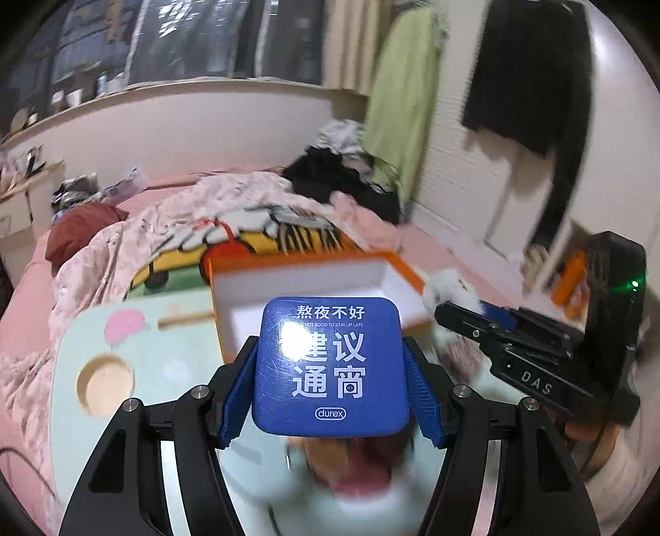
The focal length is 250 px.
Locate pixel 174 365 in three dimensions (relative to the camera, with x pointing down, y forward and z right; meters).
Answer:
(0.090, 0.208, -0.154)

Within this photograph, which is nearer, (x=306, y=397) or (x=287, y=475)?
(x=306, y=397)

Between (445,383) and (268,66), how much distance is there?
1534 millimetres

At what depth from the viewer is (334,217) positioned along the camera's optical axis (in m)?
0.785

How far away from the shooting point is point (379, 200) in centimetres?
110.7

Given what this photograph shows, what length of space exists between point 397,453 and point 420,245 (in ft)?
3.058

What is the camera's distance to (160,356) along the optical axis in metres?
0.210

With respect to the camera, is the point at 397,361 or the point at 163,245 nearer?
the point at 397,361

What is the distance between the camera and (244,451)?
163 mm

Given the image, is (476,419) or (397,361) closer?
(476,419)

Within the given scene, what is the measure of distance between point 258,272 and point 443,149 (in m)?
1.088

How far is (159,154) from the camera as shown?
39.36 inches

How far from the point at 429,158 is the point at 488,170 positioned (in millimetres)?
322

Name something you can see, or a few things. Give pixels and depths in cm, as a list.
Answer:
- mint-green lap table [136,363]: 19.3 cm
- square blue tin [330,366]: 9.9 cm
- open orange box [313,264]: 30.3 cm

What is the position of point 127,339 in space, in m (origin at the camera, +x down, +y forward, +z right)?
(0.071, 0.210, -0.223)

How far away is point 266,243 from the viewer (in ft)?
1.156

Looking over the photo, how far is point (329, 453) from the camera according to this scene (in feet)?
0.531

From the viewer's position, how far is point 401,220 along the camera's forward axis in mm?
1154
